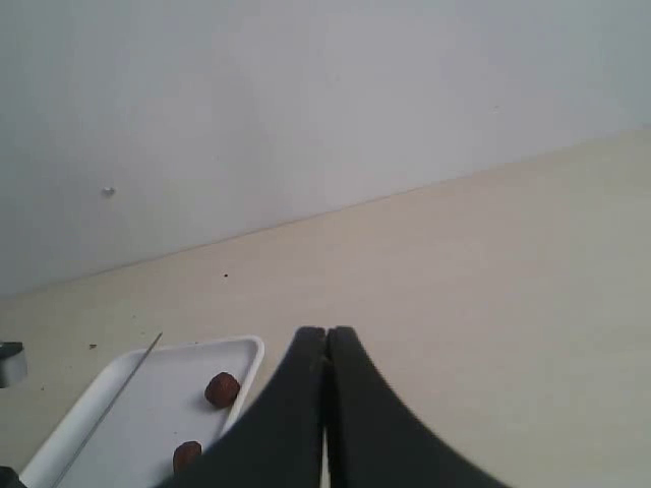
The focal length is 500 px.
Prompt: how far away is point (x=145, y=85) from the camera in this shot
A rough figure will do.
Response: Close to 65 cm.

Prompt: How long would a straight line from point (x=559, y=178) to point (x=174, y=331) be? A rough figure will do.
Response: Approximately 48 cm.

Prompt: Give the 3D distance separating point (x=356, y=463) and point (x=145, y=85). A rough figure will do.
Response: I'd say 66 cm.

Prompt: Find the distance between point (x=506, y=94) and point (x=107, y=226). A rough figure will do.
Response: I get 59 cm.

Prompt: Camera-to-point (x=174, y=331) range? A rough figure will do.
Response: Maybe 57 cm.

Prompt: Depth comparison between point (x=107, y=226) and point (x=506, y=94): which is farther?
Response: Point (x=107, y=226) is deeper.

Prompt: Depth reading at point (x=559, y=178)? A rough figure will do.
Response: 59 cm from the camera.

